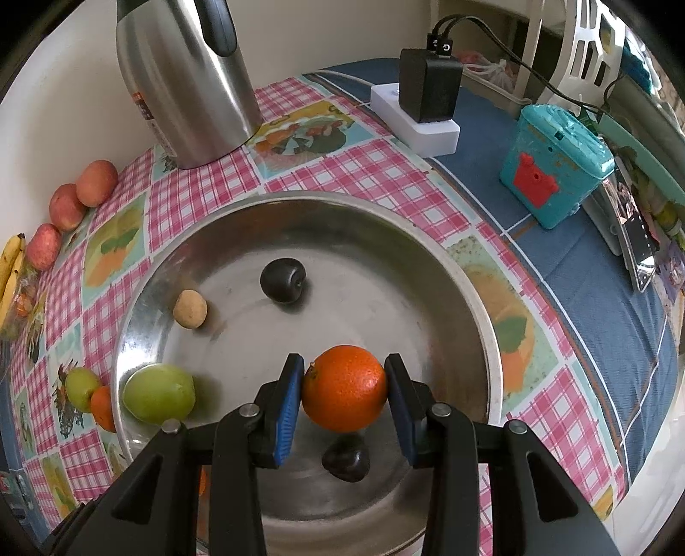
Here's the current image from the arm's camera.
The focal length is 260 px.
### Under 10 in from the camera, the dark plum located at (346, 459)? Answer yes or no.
Yes

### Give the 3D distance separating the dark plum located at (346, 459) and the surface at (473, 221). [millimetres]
181 mm

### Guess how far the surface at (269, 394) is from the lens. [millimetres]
90 mm

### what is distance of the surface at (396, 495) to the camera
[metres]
0.112 m

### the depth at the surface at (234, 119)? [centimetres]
21.6 cm

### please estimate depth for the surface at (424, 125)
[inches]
7.5 in

